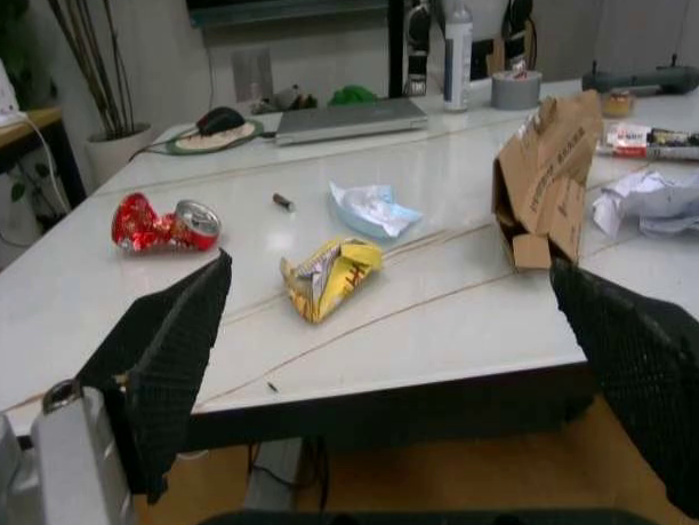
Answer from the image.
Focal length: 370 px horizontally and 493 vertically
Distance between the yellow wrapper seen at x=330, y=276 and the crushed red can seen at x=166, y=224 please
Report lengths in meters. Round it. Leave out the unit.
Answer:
0.24
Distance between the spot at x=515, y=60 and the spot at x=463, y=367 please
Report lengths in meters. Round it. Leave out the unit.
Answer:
1.05
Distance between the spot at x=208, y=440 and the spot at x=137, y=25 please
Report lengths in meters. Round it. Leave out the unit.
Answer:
2.67
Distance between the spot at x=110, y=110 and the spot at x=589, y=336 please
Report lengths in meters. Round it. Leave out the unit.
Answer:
2.75
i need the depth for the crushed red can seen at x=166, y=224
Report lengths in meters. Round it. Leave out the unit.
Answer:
0.45
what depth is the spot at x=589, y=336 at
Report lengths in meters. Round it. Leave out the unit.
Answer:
0.11
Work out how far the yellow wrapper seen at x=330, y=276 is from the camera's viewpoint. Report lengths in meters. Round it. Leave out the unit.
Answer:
0.34
